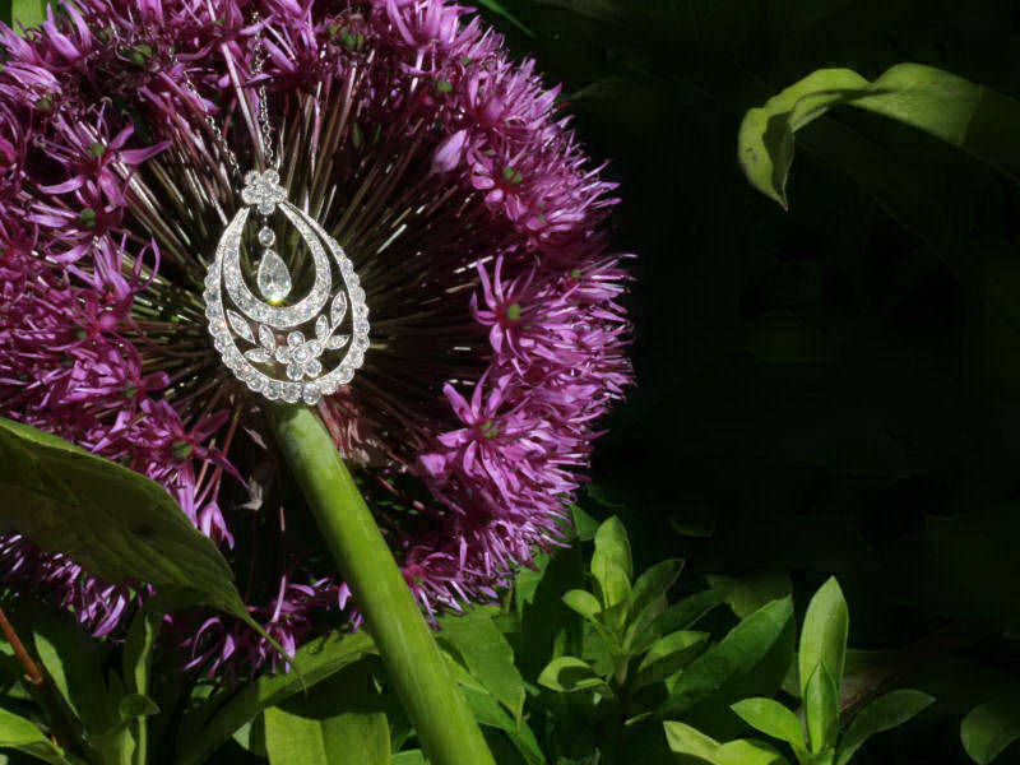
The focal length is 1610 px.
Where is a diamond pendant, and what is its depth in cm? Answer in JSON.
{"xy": [277, 323], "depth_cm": 28.9}
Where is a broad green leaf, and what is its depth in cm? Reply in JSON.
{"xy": [736, 661], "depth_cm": 30.2}
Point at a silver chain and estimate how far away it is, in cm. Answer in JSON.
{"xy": [262, 107], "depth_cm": 30.4}
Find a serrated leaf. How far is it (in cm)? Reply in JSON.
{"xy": [824, 635], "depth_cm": 29.2}
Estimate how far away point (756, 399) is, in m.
0.340
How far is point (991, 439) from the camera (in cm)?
33.1
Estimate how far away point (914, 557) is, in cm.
33.0
